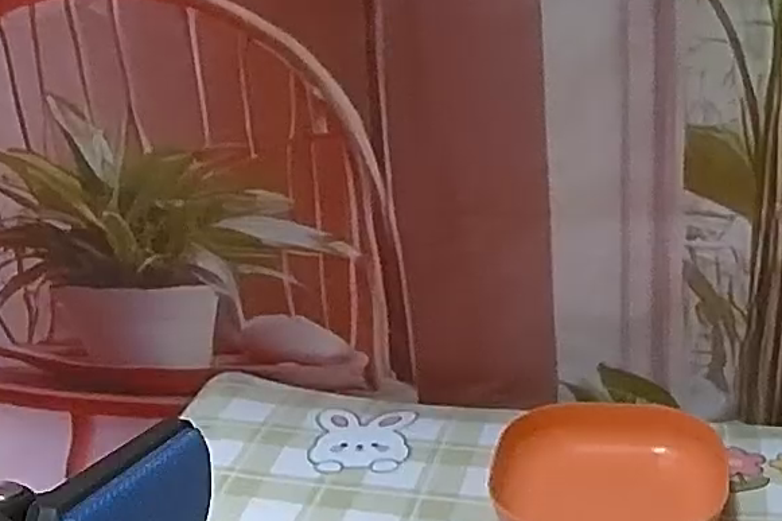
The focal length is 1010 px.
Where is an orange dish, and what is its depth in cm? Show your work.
Location: (584, 475)
Edges: (489, 481), (728, 481)
Size in the image = 728 − 489 = 239 px
Actual size ≈ 15.3 cm
Depth = focal length × actual size / size in the image = 1010 × 15.3 / 239 = 64.7 cm
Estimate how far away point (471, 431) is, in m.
0.719
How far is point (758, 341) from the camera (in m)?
0.747
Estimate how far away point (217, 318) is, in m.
0.778
